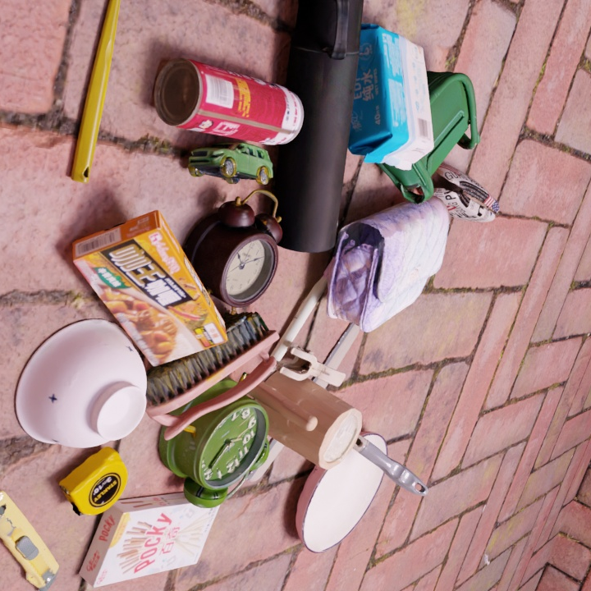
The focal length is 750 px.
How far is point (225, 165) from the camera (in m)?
0.650
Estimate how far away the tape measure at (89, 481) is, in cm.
69.9
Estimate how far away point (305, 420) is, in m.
0.821
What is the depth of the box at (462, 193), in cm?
101.3
